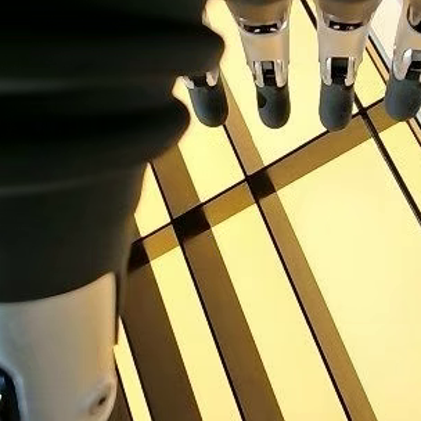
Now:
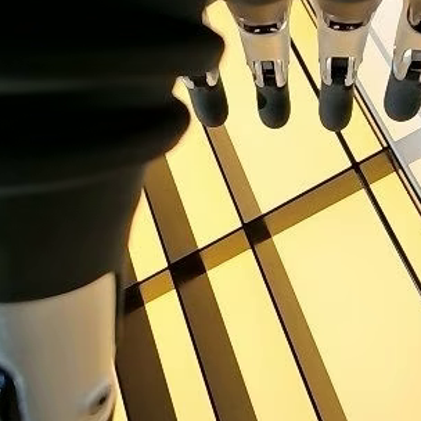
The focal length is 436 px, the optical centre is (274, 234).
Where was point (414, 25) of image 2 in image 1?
on the gripper
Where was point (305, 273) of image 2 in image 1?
[311, 226]
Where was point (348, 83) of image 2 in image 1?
on the gripper
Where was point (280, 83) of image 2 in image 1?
on the gripper
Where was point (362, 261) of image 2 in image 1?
[370, 211]
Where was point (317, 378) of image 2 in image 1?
[326, 331]
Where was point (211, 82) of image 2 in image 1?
on the gripper
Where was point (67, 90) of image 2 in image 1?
on the gripper
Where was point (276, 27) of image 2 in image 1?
on the gripper
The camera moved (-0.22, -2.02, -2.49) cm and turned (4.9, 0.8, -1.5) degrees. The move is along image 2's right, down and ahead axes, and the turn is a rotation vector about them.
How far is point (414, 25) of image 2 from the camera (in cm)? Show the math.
Match in image 1: it moves with the camera, so can't triangulate
Estimated depth ≈ 11.5 cm
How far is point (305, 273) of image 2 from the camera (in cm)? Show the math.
Match in image 1: (311, 226)
Lens distortion: small
Corrected for the turn = (311, 226) rotated by (-4.9, -0.8, 1.5) degrees = (305, 264)
Parallax in y = 264 - 273 = -9 px, too small to triangulate
Estimated depth ≈ 93.6 cm
